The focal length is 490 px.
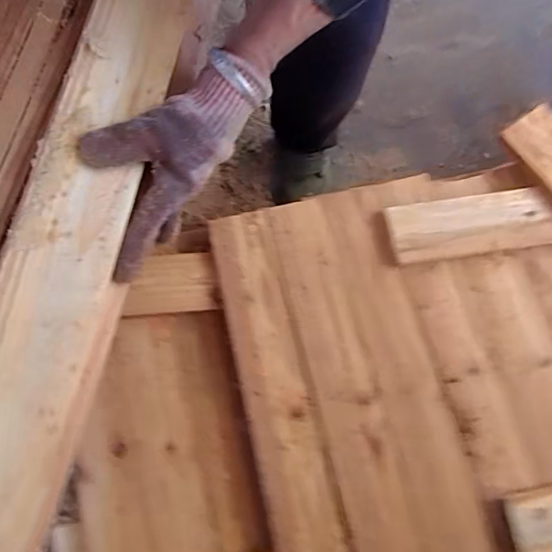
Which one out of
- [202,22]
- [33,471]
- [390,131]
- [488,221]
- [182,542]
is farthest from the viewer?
[390,131]

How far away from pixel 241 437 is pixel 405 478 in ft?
0.599

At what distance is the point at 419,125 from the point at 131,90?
82.4 centimetres

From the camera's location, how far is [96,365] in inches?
13.46

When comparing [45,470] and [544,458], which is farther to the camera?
[544,458]

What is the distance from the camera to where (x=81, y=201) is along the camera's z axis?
0.314 m

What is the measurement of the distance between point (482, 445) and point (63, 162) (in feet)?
1.783

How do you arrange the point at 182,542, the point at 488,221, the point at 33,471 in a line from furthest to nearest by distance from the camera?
1. the point at 488,221
2. the point at 182,542
3. the point at 33,471

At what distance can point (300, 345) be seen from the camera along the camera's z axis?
0.602 m

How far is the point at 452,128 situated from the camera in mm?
1046

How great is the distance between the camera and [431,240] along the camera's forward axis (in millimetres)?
635

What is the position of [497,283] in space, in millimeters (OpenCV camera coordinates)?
(258, 2, 656)

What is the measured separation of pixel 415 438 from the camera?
0.606m

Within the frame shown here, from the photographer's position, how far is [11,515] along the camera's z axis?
0.965ft

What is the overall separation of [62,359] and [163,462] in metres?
0.323

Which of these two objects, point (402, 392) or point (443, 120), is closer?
point (402, 392)

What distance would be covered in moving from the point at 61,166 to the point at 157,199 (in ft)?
0.237

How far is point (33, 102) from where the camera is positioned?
32.5 cm

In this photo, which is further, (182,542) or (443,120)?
(443,120)

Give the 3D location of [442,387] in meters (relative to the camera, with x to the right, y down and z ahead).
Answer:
(0.181, 0.122, 0.623)

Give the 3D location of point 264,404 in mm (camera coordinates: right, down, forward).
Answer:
(-19, 141, 580)

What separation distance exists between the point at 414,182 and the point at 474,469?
33.5cm

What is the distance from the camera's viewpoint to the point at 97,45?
311mm
